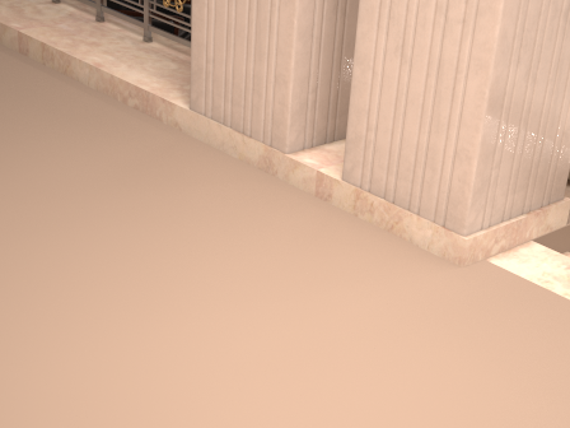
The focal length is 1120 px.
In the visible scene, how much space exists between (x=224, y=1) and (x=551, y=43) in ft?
5.13

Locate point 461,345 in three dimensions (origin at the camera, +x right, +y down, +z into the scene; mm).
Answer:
(627, 465, 3947)

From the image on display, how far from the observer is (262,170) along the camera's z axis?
17.4ft

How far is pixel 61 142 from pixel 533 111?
2241 millimetres

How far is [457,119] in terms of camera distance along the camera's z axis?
4400 millimetres

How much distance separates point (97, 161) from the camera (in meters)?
5.27

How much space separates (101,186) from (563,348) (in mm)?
2159

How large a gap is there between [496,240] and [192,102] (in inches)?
69.1

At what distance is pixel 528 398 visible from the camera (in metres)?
3.66

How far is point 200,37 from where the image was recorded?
17.9 feet

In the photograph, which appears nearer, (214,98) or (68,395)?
(68,395)

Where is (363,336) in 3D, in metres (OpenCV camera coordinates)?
(0.28, 0.43, 3.96)

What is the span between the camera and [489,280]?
4.44 metres

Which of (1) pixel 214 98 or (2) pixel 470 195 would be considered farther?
(1) pixel 214 98

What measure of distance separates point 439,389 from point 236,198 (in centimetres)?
165

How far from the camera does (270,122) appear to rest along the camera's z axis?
5.22m

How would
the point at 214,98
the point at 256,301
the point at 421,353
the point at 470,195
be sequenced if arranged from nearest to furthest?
the point at 421,353 → the point at 256,301 → the point at 470,195 → the point at 214,98

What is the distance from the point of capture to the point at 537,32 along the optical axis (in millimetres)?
4356

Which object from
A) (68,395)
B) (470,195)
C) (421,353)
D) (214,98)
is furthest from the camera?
(214,98)

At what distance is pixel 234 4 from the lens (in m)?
5.22

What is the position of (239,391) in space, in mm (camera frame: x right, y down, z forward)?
(-147, 568, 3579)

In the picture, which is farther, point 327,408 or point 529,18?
point 529,18

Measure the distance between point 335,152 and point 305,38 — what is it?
54 centimetres
